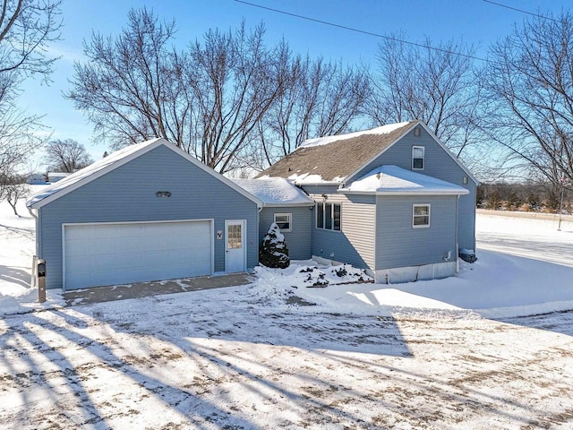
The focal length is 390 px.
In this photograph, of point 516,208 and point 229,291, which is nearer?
point 229,291

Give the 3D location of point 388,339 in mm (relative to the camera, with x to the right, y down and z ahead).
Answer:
(2106, 2570, 8148)

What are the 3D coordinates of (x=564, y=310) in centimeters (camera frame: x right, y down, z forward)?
(765, 262, 1081)

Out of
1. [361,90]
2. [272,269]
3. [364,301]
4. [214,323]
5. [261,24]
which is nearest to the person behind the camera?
[214,323]

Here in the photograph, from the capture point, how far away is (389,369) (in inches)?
259

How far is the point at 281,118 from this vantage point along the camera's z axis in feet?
97.3

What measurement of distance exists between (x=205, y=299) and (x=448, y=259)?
927cm

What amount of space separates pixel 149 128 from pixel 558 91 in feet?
71.8

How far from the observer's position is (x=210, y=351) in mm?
7141

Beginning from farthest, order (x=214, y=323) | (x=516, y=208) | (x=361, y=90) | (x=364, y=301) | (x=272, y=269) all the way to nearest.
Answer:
(x=516, y=208) → (x=361, y=90) → (x=272, y=269) → (x=364, y=301) → (x=214, y=323)

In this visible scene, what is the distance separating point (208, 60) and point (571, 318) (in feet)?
69.4

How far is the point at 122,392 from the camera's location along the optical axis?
18.2 feet

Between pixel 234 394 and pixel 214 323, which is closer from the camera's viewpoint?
pixel 234 394

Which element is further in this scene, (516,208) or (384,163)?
(516,208)

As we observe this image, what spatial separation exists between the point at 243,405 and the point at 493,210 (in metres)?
45.5

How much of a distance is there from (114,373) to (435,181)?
41.2ft

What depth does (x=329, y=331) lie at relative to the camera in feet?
27.7

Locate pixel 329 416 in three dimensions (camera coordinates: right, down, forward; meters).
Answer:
(0.56, 2.58, 5.05)

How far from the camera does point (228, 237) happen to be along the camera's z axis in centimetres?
1355

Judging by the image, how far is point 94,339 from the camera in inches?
299

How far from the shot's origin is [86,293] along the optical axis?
10680 millimetres

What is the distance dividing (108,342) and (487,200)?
167ft

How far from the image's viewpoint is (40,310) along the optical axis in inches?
364
